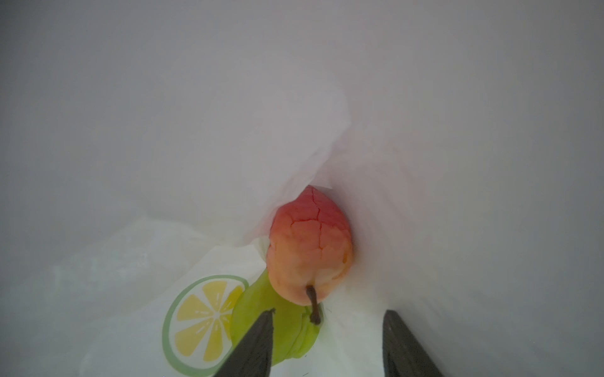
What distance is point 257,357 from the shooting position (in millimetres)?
70

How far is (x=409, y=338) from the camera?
7.1 centimetres

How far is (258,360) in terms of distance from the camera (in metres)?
0.071

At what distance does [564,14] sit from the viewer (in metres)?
0.048
